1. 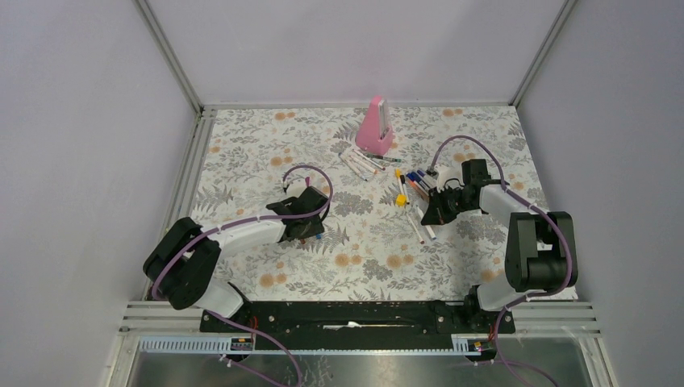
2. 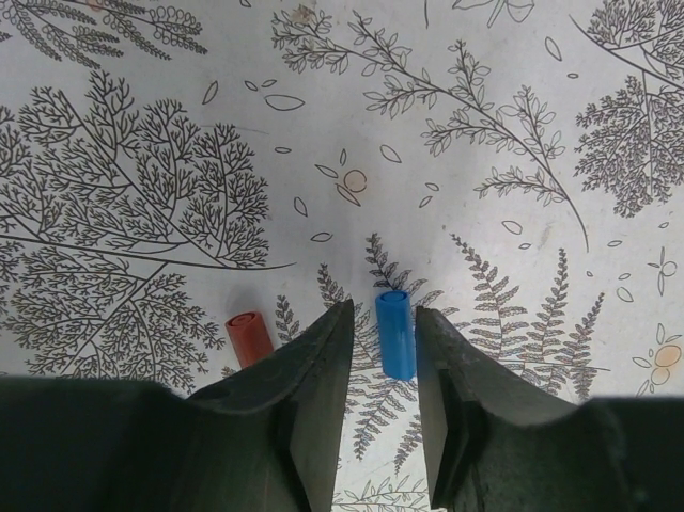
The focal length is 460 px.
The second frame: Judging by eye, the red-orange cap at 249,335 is 154 mm from the camera.
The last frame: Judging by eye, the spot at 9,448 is 33 mm from the camera.
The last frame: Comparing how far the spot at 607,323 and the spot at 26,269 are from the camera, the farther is the spot at 607,323.
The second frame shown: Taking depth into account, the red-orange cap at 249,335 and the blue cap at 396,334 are 49 mm apart.
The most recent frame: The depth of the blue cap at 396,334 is 159 mm.
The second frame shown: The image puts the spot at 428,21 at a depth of 137 mm.
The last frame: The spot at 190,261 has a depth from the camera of 152 mm.
